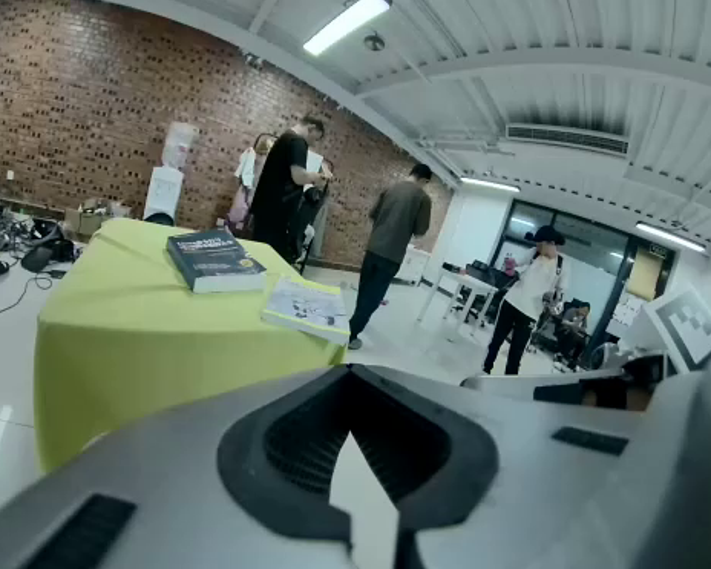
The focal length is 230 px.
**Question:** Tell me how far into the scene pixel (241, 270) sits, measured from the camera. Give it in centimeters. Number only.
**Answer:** 50.0

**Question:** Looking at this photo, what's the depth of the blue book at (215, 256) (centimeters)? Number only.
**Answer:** 51.1

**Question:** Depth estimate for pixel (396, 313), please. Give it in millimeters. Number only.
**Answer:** 2966

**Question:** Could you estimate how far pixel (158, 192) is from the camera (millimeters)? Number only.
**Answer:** 1713

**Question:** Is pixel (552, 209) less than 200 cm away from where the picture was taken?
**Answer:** No.

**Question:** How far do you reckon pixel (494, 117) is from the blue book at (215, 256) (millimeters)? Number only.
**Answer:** 3504

